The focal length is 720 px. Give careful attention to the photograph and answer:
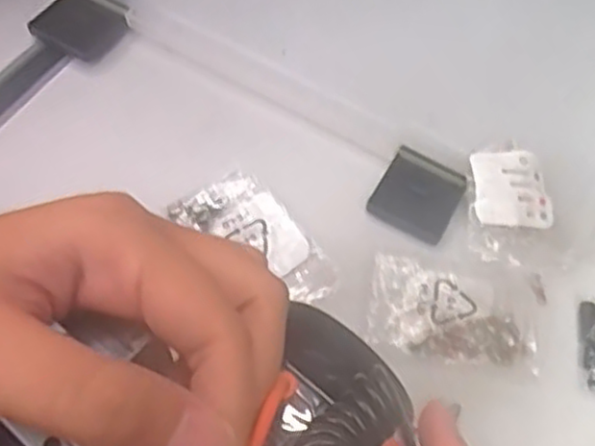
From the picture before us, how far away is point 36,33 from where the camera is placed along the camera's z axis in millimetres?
370

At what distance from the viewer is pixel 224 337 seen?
17.6 cm

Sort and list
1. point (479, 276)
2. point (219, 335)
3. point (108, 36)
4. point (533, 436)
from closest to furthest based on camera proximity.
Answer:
1. point (219, 335)
2. point (533, 436)
3. point (479, 276)
4. point (108, 36)

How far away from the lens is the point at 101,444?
14.4 cm

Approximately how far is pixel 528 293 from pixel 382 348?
74 mm

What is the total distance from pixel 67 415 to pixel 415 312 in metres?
0.184

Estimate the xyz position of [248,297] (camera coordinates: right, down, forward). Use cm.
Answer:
(-1.3, 2.0, 19.1)

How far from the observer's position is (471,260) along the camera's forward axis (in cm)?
32.0

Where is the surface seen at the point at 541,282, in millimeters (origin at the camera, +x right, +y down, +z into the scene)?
(111, 27, 320)

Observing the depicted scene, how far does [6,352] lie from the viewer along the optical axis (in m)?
0.145

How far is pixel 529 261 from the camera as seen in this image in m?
0.322

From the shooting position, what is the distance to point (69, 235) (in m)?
0.172

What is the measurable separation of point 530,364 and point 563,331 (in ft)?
0.081

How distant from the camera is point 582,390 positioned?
0.983 ft

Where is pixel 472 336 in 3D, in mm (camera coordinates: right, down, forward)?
(76, 49, 307)

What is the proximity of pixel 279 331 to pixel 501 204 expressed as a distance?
0.539 ft

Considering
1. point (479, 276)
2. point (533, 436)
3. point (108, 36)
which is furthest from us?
point (108, 36)

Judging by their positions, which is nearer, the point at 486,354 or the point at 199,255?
the point at 199,255

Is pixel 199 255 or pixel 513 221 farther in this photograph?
pixel 513 221

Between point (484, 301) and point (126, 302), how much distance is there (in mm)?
186

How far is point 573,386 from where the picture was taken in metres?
0.300

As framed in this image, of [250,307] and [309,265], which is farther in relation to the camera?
[309,265]
